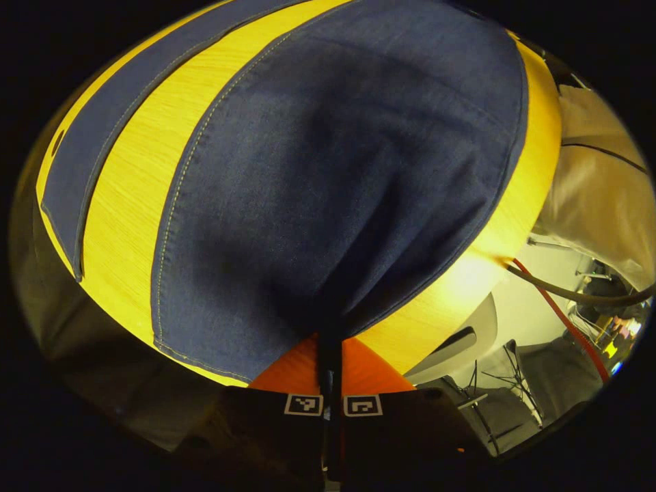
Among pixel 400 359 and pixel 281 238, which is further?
pixel 400 359

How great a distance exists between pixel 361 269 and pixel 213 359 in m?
0.15

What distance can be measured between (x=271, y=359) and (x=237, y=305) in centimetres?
5.5

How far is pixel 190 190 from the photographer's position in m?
0.10

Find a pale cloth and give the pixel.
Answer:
[601, 191]

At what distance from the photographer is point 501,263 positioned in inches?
4.52

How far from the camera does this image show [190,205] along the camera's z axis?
4.11 inches

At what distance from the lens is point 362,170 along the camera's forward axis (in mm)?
99

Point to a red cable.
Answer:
[553, 305]

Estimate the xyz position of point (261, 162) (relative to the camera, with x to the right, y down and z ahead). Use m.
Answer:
(-0.033, -0.047, 0.098)

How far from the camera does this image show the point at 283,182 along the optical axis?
0.331ft

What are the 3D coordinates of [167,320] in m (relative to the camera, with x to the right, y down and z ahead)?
(-0.126, 0.065, 0.128)

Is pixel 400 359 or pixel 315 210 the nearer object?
pixel 315 210

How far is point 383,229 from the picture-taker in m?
0.11

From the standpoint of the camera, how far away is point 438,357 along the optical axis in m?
0.24

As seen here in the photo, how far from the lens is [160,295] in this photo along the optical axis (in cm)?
12.3

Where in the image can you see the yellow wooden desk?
(130, 225)

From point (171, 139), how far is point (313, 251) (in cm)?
11.8

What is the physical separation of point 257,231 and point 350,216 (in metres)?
0.05

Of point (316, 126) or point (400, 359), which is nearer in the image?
point (316, 126)
